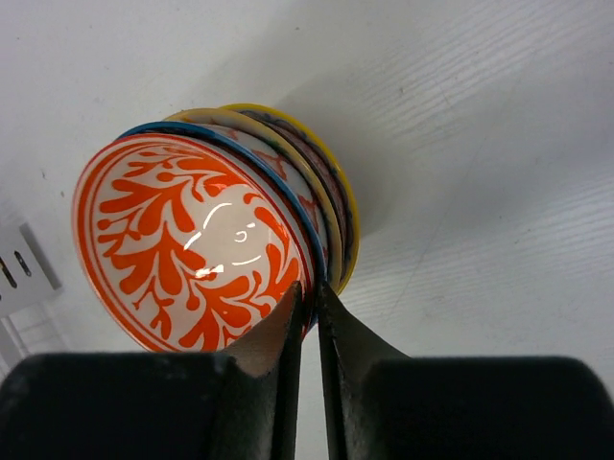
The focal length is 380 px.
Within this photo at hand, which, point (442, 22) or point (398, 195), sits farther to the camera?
point (398, 195)

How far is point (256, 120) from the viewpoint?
157 millimetres

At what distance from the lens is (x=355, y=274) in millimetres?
249

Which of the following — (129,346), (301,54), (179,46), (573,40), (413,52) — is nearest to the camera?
(573,40)

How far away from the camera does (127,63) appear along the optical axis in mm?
270

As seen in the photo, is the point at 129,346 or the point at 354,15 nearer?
the point at 354,15

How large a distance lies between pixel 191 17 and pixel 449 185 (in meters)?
0.192

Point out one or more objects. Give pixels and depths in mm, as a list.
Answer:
- yellow-rimmed bowl (351,219): 182 mm
- orange bowl (193,240): 197 mm

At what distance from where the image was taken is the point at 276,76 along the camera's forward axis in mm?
228

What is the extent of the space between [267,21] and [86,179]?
0.137 meters

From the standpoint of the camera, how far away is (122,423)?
3.1 cm

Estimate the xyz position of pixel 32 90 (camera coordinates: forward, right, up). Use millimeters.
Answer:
(320, -243, 125)

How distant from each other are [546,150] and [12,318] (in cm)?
57.5

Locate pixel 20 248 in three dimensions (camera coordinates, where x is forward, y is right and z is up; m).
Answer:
(0.373, -0.294, -0.013)

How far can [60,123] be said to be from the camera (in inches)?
12.52

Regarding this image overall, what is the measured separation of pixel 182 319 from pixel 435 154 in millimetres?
159

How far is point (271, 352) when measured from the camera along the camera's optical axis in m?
0.082

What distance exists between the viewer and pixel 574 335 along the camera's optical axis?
0.672 feet
